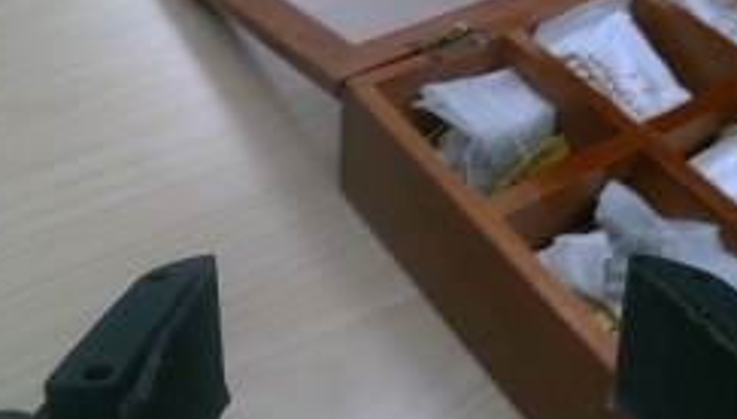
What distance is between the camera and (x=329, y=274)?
0.22 meters

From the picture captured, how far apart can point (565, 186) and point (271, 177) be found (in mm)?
112

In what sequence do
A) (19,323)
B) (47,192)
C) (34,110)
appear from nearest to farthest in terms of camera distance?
(19,323), (47,192), (34,110)

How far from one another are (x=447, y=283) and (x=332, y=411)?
0.05m

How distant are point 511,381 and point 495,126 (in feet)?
0.25

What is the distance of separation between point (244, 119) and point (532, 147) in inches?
4.65

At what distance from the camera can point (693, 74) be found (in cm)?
24.4

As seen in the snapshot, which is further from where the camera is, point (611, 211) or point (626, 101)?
point (626, 101)

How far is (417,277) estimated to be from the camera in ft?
0.71

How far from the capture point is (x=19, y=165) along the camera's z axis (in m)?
0.24

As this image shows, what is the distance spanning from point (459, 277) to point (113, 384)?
13.8 cm

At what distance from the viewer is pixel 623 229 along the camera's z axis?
7.29 inches

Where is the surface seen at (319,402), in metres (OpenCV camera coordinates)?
(-0.014, 0.057, 0.192)

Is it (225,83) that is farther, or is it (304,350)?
(225,83)

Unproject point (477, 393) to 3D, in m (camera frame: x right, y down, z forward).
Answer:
(0.033, 0.056, 0.197)

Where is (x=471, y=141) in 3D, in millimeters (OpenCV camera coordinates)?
(31, -20, 203)

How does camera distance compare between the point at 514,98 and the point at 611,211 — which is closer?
the point at 611,211

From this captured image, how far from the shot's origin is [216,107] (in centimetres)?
27.2

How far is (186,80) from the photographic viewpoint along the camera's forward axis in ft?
0.93

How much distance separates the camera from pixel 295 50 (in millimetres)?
228

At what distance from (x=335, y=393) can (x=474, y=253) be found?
2.35 inches

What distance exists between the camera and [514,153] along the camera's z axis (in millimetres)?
204

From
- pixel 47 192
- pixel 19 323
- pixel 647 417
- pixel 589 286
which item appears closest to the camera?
pixel 647 417
